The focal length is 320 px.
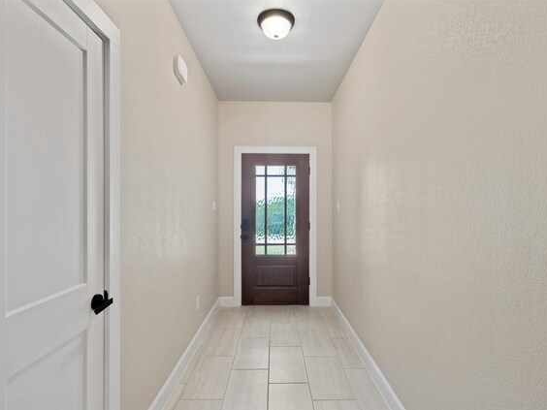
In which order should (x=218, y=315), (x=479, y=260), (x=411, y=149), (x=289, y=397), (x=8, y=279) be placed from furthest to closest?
(x=218, y=315)
(x=289, y=397)
(x=411, y=149)
(x=479, y=260)
(x=8, y=279)

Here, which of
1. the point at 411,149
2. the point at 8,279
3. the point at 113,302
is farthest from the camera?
the point at 411,149

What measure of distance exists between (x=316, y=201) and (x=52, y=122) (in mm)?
3250

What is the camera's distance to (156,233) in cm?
191

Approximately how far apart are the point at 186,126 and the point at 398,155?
164 cm

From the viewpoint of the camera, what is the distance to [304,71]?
10.4 ft

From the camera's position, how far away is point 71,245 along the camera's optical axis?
1141 mm

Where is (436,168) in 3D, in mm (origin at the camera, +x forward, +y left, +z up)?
(1424, -744, 168)

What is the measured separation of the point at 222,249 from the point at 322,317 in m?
1.47

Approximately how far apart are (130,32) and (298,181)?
2.74 metres

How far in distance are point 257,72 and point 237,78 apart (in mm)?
280

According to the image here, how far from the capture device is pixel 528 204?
914 mm

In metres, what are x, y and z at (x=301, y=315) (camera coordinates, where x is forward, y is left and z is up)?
(3.69, -0.33, -1.29)

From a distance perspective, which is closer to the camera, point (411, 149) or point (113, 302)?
point (113, 302)

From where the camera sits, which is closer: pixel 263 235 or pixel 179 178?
pixel 179 178

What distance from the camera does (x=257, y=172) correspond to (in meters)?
4.04

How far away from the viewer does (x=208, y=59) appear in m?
2.95

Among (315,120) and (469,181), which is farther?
(315,120)

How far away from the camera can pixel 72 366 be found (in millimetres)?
1133

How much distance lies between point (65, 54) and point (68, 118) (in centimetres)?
21

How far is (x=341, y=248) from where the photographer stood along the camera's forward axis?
345cm

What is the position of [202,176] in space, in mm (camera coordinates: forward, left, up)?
(3131, 699, 278)

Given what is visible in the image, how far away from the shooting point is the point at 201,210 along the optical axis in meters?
3.09
